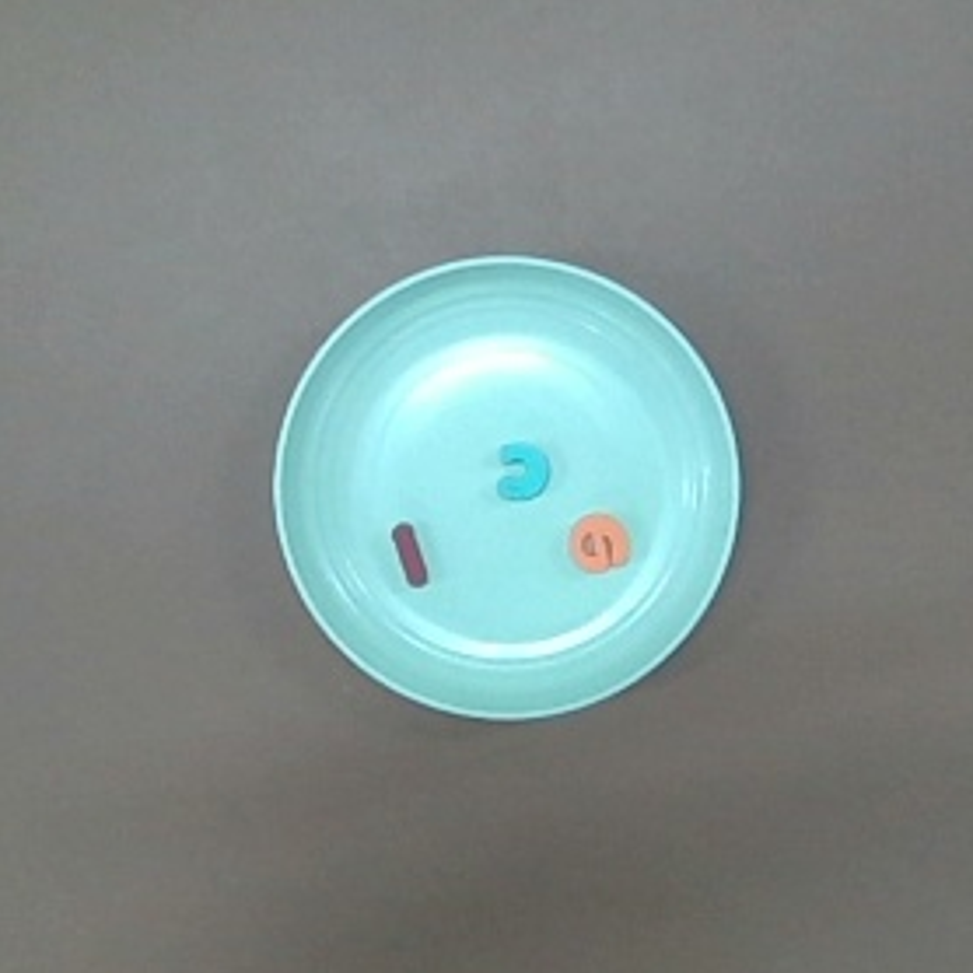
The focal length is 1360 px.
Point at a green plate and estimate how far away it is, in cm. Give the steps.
Position in the image: (509, 446)
Endpoints: (404, 694), (610, 281)
Span in the image = sqrt((610 - 404)^2 + (694 - 281)^2) = 462 px
Physical span ≈ 19.7 cm
Depth = focal length * physical span / span in the image = 1360 * 19.7 / 462 = 58.0 cm
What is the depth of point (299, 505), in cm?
58.2
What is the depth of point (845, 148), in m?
0.583
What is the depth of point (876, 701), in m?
0.613
